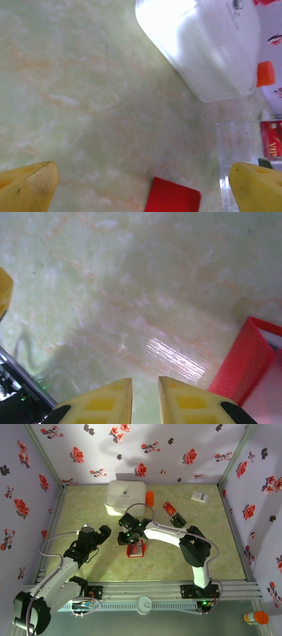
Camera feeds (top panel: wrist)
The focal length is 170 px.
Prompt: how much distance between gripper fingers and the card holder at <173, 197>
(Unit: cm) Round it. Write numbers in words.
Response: eighteen centimetres

